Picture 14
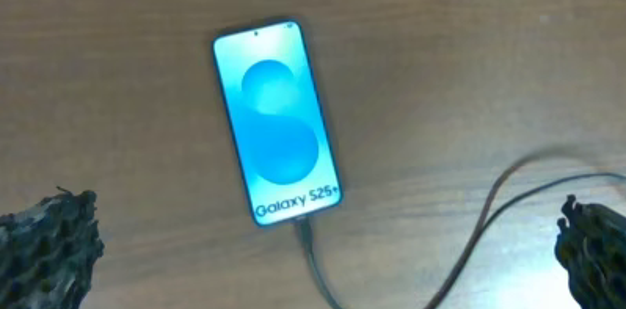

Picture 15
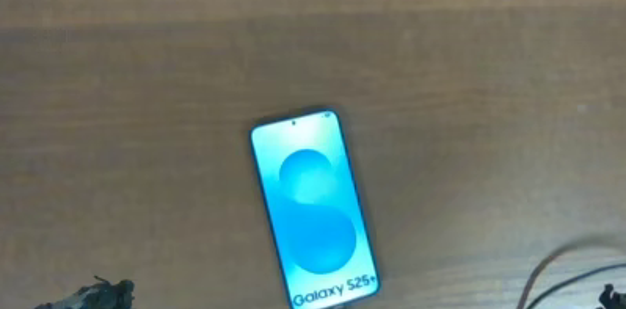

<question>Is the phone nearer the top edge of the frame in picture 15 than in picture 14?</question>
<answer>No</answer>
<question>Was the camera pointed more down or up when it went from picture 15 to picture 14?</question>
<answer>Down</answer>
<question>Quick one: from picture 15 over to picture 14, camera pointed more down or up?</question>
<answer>Down</answer>
